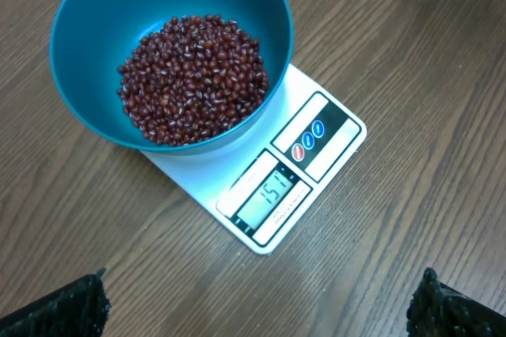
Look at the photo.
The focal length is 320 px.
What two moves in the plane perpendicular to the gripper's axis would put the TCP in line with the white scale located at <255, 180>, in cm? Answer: Left: 0.7 cm, then down: 5.2 cm.
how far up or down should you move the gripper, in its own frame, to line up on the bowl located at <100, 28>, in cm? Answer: Up: 6.8 cm.
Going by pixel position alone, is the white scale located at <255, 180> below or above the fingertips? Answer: Above.
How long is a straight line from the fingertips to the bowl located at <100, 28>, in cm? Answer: 25.8 cm.
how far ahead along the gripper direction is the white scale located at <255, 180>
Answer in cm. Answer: 18.1 cm.
